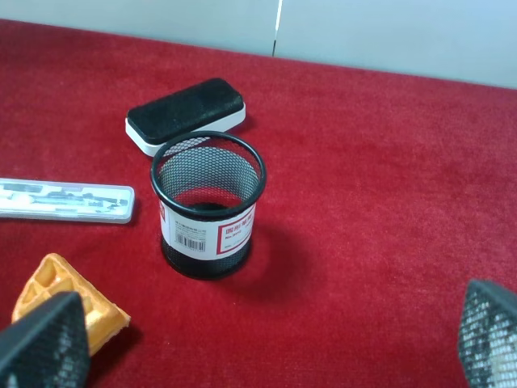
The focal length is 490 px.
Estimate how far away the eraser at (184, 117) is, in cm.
53.1
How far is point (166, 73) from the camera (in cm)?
60.6
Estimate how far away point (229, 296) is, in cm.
40.9
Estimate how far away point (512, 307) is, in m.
0.106
